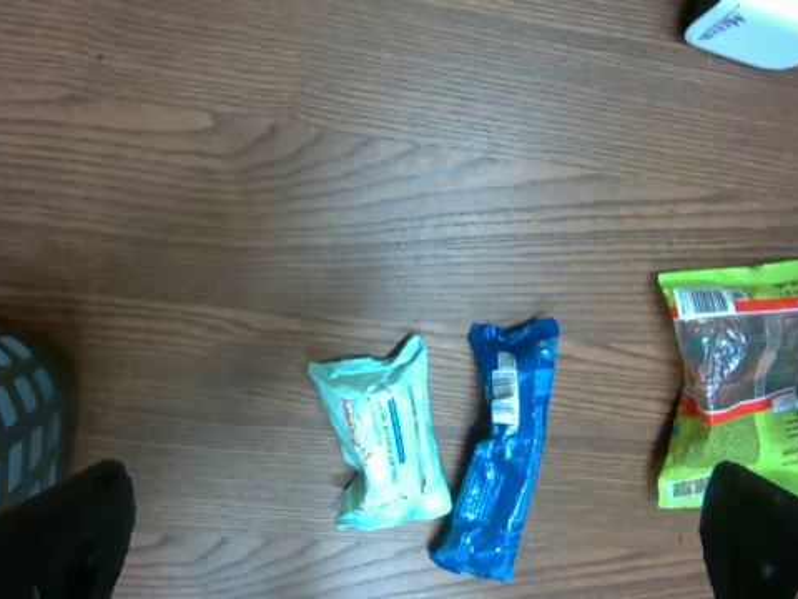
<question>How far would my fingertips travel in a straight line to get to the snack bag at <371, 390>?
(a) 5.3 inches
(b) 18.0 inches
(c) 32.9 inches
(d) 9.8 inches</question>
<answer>d</answer>
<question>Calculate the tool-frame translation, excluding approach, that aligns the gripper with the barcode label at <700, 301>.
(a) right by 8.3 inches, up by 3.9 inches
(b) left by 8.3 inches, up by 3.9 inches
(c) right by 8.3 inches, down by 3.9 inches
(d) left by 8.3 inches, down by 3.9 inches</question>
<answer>c</answer>
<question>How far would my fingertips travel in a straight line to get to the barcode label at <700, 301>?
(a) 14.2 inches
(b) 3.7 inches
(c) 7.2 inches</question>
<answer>a</answer>
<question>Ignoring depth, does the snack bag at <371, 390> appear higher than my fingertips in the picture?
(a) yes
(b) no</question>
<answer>a</answer>
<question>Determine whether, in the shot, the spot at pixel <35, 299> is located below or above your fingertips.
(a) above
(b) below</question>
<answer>a</answer>
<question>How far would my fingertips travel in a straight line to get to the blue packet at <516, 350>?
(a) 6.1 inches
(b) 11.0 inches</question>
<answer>b</answer>
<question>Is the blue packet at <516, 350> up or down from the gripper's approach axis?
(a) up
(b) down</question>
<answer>b</answer>
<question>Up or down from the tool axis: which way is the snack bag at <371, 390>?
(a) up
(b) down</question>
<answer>b</answer>
